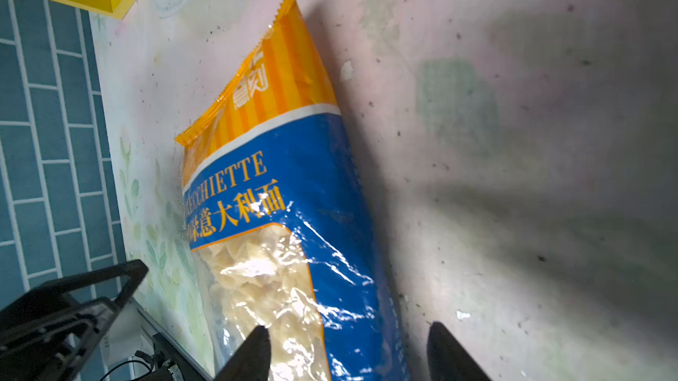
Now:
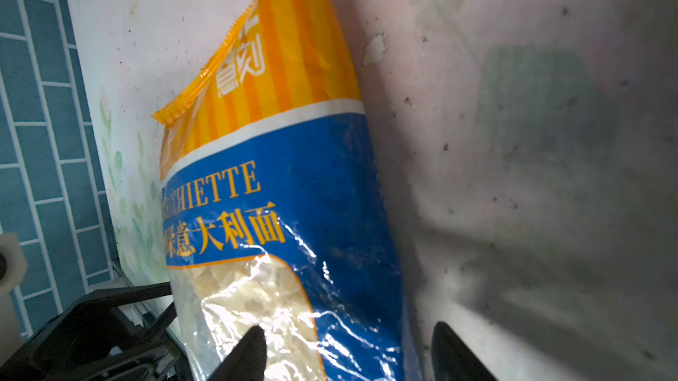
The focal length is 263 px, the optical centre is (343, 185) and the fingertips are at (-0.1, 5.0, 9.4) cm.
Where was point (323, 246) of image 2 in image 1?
[314, 210]
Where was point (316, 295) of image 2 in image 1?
[310, 249]
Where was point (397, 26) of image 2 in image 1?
[360, 54]
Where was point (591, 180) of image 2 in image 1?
[489, 141]
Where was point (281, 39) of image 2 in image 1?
[279, 66]
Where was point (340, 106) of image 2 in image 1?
[321, 108]
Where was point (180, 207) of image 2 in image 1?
[204, 197]
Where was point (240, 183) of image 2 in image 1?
[251, 169]
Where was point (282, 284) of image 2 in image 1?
[285, 239]
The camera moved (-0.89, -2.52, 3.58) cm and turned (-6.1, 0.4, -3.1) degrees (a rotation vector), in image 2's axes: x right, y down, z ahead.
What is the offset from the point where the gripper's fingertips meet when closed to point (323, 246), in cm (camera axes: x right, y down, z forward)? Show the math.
Match in image 1: (314, 210)
Lens distortion: small
With the camera's turn undone = (314, 210) rotated by (6.1, -0.4, 3.1) degrees = (312, 180)
Disparity in y = 180 − 246 = -66 px
Pixels from centre = 180 − 185 = -5 px
Depth = (focal length × move down − pixels from centre × move ahead) / disparity = (263 × (-2.52) − (-5) × 3.58) / (-66) = (-662.76 − (-17.9)) / (-66) = -644.86 / (-66) = 9.8 cm
Right of the camera ≈ -0.8 cm
Down from the camera ≈ 2.1 cm
Offset = (right, down, depth) − fingertips = (-0.8, 2.1, 9.8) − (-0.1, 5.0, 9.4) = (-0.7, -2.9, 0.4) cm
Between the fingers? no
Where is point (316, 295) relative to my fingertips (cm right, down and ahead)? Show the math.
Match in image 1: (310, 249)
Lens distortion: small
With the camera's turn undone = (310, 249) rotated by (6.1, -0.4, 3.1) degrees = (306, 218)
Disparity in y = 218 − 295 = -77 px
Pixels from centre = 218 − 185 = 33 px
Depth = (focal length × move down − pixels from centre × move ahead) / disparity = (263 × (-2.52) − 33 × 3.58) / (-77) = (-662.76 − 118.14) / (-77) = -780.9 / (-77) = 10.1 cm
Right of the camera ≈ -1.1 cm
Down from the camera ≈ 4.0 cm
Offset = (right, down, depth) − fingertips = (-1.1, 4.0, 10.1) − (-0.1, 5.0, 9.4) = (-1.0, -1.0, 0.7) cm
Between the fingers? maybe
